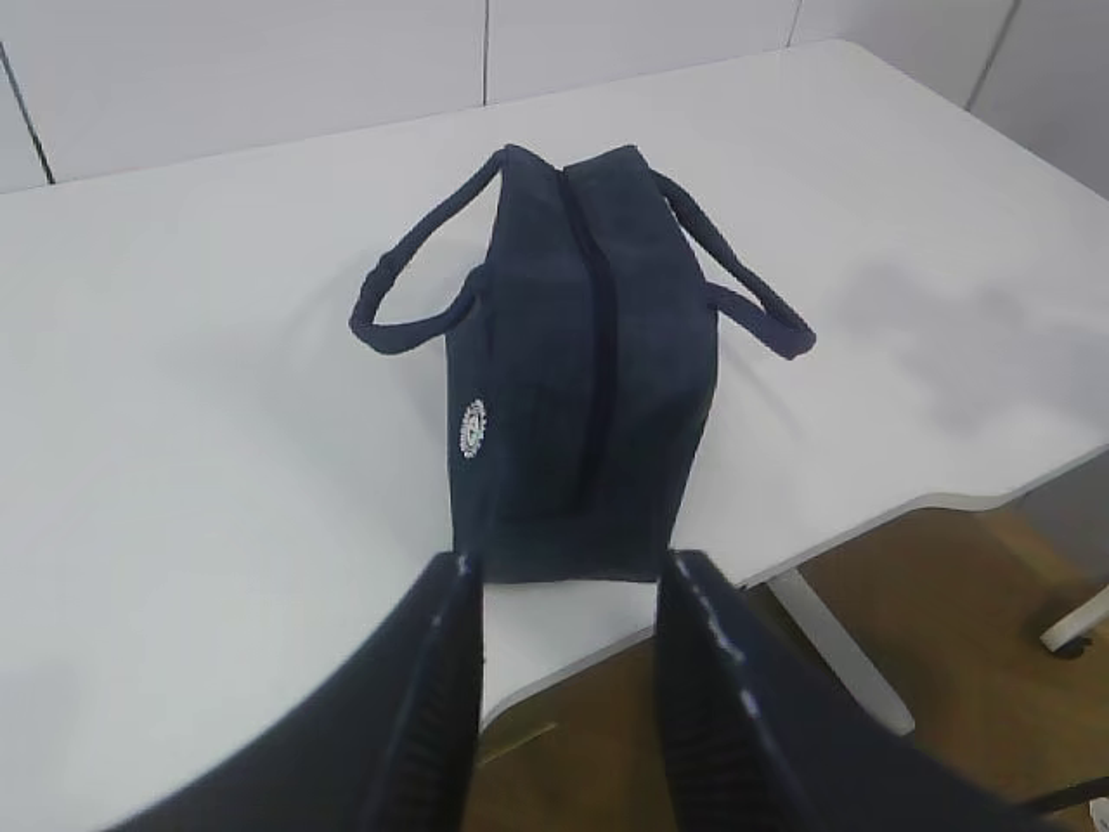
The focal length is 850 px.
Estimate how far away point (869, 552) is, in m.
1.444
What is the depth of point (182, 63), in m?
0.710
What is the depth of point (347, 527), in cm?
52.7
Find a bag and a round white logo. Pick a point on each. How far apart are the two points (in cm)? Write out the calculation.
Bag: pixel (579, 333), depth: about 38.7 cm
Round white logo: pixel (472, 432), depth: about 48.4 cm
Offset across the image: about 7.7 cm
Depth offset = 48.4 - 38.7 = 9.7 cm
Total distance = sqrt(offset across the image^2 + depth offset^2) = sqrt(7.7^2 + 9.7^2) = 12.4 cm
